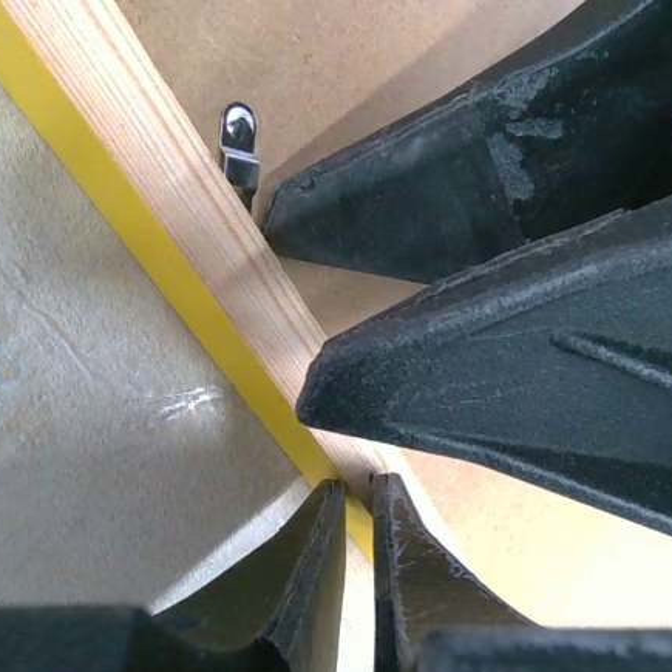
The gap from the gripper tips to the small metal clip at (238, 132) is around 7.8 centimetres.
